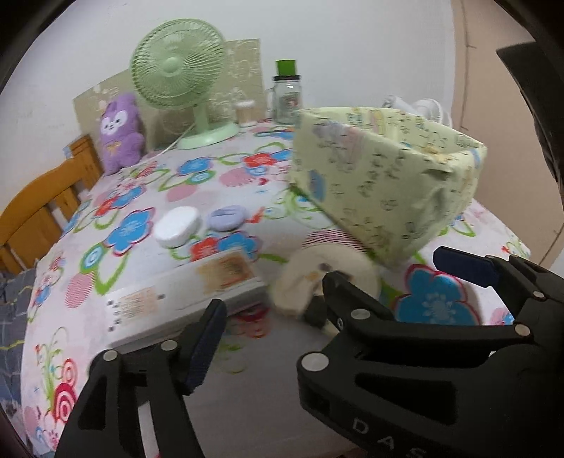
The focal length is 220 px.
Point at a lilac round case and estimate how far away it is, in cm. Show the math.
Pixel: (227, 218)
Opposite edges: (207, 224), (248, 213)
Size in the image = √((248 - 207)² + (224 - 213)²) = 42 px
Physical size ≈ 4.4 cm
Depth = focal length · physical size / size in the image = 220 · 4.4 / 42 = 23.0 cm
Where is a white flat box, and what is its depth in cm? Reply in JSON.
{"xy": [183, 292], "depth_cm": 13.0}
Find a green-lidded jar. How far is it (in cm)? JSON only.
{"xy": [287, 95], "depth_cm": 45.9}
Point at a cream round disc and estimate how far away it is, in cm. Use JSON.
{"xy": [317, 271], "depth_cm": 15.7}
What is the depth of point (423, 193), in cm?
10.8
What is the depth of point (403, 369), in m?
0.044
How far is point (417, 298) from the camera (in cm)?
14.2
